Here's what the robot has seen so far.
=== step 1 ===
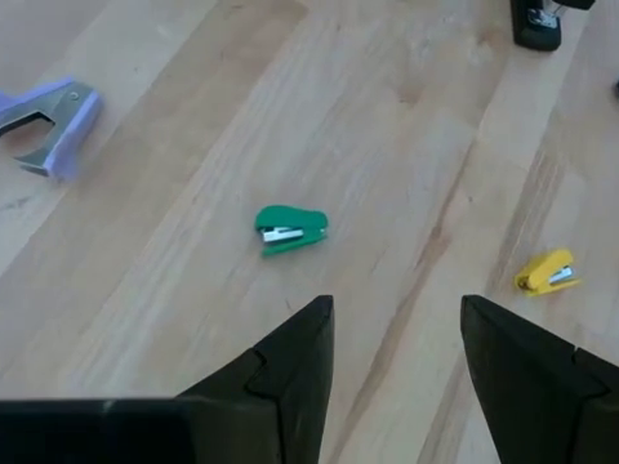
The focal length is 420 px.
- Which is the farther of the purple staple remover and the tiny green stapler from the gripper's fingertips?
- the purple staple remover
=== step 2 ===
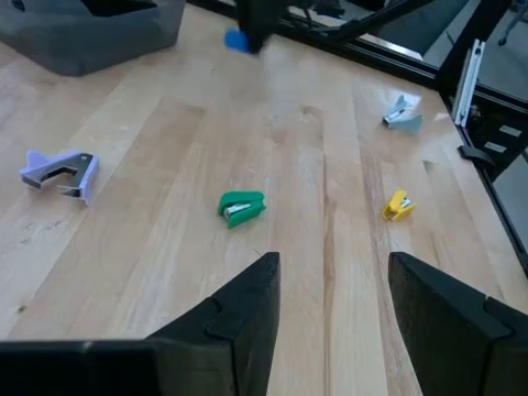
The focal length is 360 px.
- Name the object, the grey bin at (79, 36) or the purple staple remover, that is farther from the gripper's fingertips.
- the grey bin
